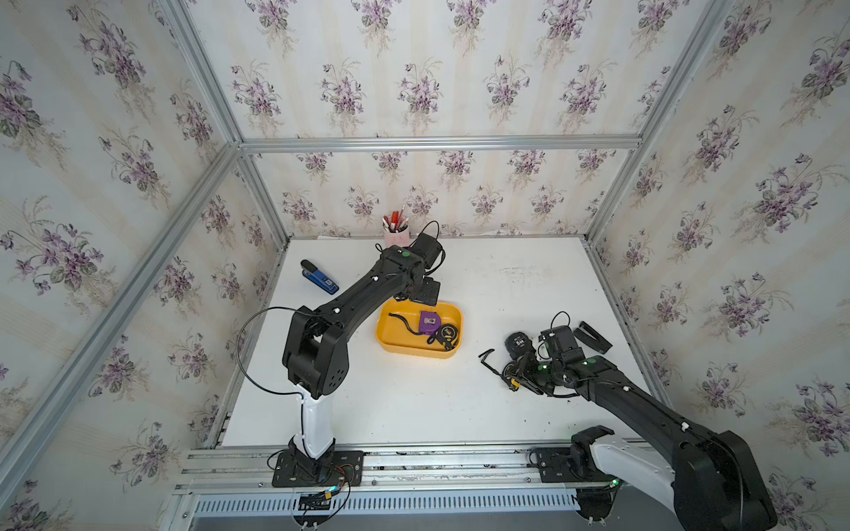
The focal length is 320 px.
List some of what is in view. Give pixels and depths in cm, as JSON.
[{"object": "aluminium mounting rail", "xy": [465, 482], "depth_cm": 73.9}, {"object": "blue stapler", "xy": [312, 274], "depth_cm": 108.0}]
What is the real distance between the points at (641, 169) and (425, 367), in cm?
89.6
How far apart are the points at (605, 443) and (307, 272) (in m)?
0.96
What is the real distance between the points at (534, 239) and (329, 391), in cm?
98.1
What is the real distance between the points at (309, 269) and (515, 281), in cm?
69.6
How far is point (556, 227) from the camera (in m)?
1.26
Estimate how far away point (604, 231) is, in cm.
121.1
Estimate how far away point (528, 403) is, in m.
0.85
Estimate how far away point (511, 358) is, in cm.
91.6
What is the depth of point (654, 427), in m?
0.48
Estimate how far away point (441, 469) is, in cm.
76.0
